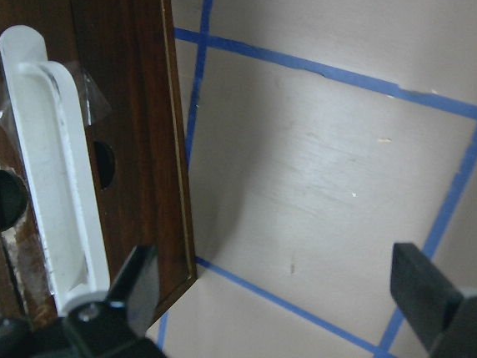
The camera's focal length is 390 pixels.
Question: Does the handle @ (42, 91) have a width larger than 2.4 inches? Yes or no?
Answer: No

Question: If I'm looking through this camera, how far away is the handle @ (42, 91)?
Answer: 24.1 centimetres

